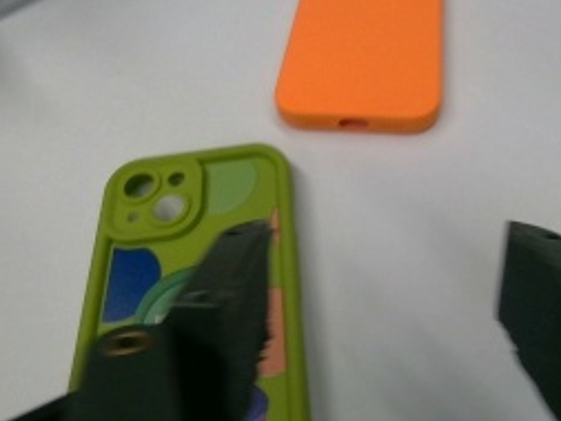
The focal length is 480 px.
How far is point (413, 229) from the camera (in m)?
0.188
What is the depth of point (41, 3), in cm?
29.2
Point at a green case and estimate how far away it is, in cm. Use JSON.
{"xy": [145, 275], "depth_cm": 17.4}
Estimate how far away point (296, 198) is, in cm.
20.0
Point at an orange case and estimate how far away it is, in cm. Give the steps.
Pixel: (364, 47)
Endpoints: (290, 41), (443, 43)
Apparent size = sqrt((443 - 290)**2 + (43 - 41)**2) = 153 px
Real size ~ 7.4 cm
Distance from the camera = focal length * real size / apparent size = 480 * 7.4 / 153 = 23.2 cm
